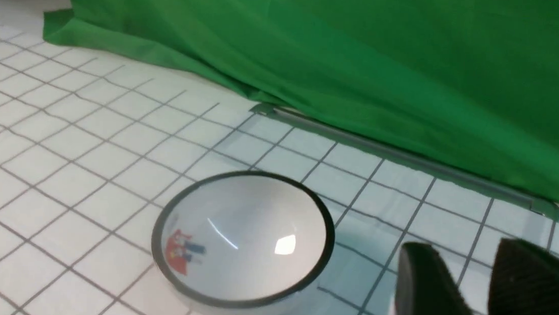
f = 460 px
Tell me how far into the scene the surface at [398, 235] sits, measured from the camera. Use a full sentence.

Along the camera's viewing axis, the surface at [398, 235] is 349 millimeters out.

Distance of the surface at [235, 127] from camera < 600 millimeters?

Yep

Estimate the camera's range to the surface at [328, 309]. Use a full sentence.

The distance between the lens and the surface at [328, 309] is 303 millimeters.

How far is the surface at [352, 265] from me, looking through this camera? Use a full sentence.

The surface at [352, 265] has a depth from the camera of 329 millimeters.

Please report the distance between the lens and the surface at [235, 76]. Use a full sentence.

Judging by eye, the surface at [235, 76] is 512 millimeters from the camera.

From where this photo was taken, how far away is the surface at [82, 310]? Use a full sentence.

Seen from the camera, the surface at [82, 310] lies at a depth of 312 millimeters.

